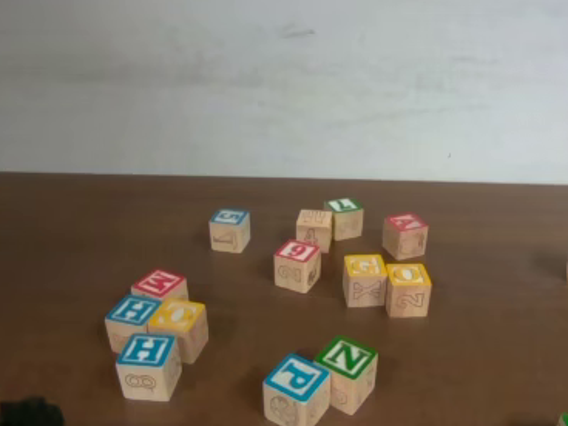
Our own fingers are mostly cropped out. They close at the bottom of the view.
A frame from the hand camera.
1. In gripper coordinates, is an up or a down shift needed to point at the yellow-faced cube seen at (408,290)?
Down
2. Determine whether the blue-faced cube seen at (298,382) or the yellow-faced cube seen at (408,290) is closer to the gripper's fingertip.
The blue-faced cube
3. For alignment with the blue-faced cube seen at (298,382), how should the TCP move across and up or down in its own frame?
Left by 4 mm and down by 127 mm
